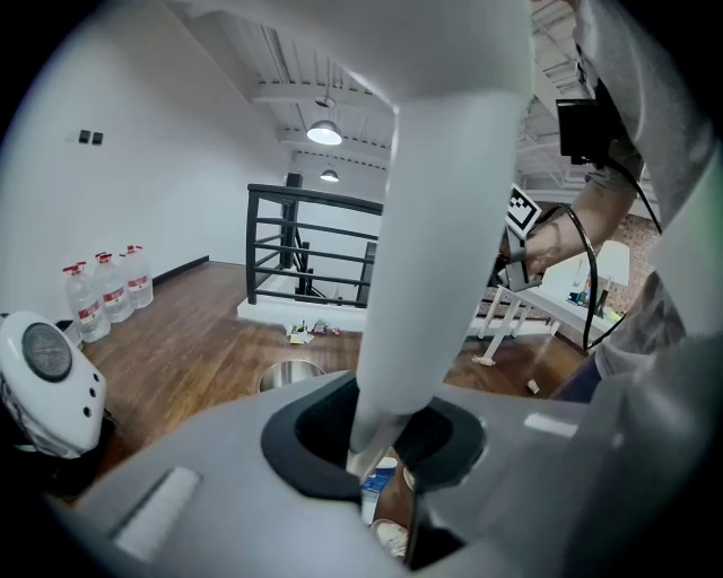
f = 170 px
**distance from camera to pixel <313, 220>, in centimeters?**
566.8

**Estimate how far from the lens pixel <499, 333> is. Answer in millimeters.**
1196

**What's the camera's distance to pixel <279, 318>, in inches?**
48.5

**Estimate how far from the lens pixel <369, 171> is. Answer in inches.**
215.9

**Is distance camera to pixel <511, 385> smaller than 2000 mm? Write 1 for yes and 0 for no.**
1

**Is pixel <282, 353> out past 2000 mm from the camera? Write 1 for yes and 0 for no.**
0

